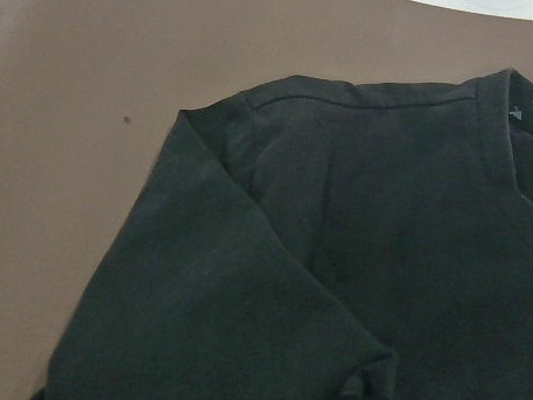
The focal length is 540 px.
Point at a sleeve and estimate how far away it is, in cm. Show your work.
Position in the image: (200, 317)
Edges: (105, 257), (342, 384)
Apparent size = √((342 - 105)² + (384 - 257)²) = 269 px
Physical size ≈ 10.8 cm
Distance from the camera = focal length · physical size / apparent size = 540 · 10.8 / 269 = 21.7 cm
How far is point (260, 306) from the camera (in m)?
0.217
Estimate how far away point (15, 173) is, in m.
0.251
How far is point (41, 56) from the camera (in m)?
0.284
